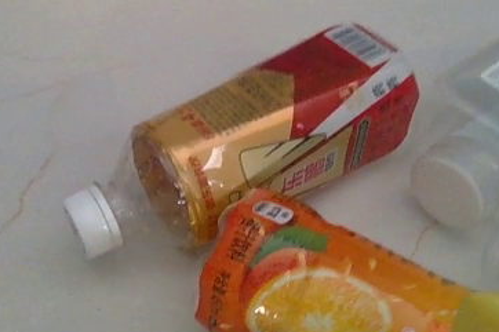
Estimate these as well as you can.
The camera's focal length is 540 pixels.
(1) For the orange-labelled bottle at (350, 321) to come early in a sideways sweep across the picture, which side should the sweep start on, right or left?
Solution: right
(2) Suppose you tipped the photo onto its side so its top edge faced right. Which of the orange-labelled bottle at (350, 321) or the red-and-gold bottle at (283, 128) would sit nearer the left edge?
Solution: the orange-labelled bottle
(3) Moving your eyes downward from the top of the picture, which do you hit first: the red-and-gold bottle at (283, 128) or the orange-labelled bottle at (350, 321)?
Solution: the red-and-gold bottle
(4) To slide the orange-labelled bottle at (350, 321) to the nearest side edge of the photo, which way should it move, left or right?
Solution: right
